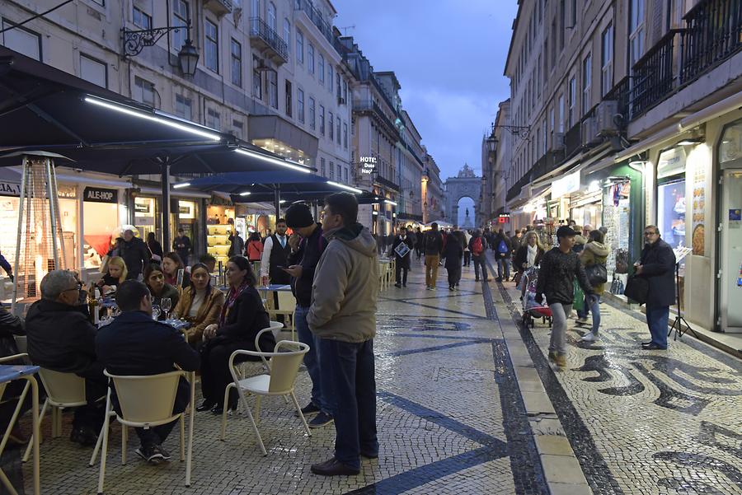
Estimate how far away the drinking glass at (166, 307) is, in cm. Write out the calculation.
Edges: (165, 297), (166, 320)
Physical size ~ 22.7 cm
Apparent size = sqrt((166 - 165)**2 + (320 - 297)**2) = 23 px
Focal length ~ 550 px
Distance = focal length * physical size / apparent size = 550 * 22.7 / 23 = 542.8 cm
